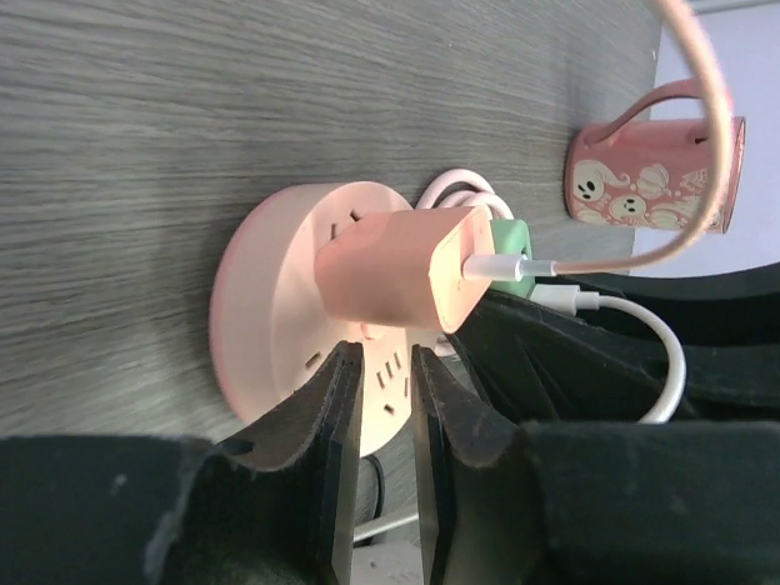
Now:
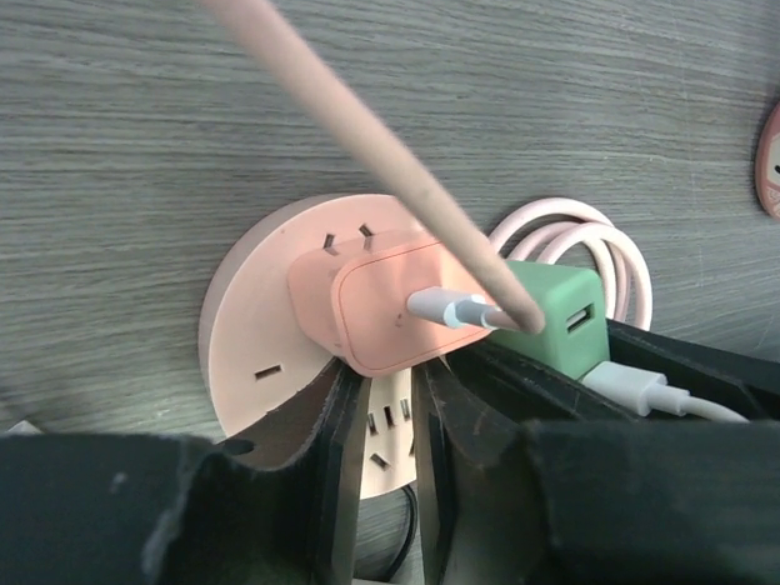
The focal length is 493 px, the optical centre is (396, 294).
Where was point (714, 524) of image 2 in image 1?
on the gripper
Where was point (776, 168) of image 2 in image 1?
[579, 186]
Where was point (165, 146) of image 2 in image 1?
[222, 194]
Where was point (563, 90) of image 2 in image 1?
[465, 136]
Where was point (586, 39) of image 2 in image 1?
[478, 98]
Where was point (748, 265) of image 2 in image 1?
[562, 255]
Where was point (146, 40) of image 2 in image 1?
[211, 104]
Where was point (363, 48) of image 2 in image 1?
[352, 108]
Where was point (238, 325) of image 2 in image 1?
[314, 339]
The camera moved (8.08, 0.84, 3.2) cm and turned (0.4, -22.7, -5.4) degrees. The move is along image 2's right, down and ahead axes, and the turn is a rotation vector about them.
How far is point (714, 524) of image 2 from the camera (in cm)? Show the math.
In image 1: it moves with the camera, so can't triangulate
Depth ≈ 3.0 cm
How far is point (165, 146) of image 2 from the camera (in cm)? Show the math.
In image 1: (222, 194)
Lens distortion: small
Corrected for the turn = (222, 194) rotated by (-0.4, 22.7, 5.4) degrees = (433, 197)
Shift in x = 433 - 165 = 268 px
Pixels from centre = 433 - 396 = 37 px
Depth = (focal length × move right - pixels from centre × move ahead) / shift = (493 × 8.08 - 37 × 3.2) / 268 = (3983.44 - 118.4) / 268 = 3865.04 / 268 = 14.4 cm
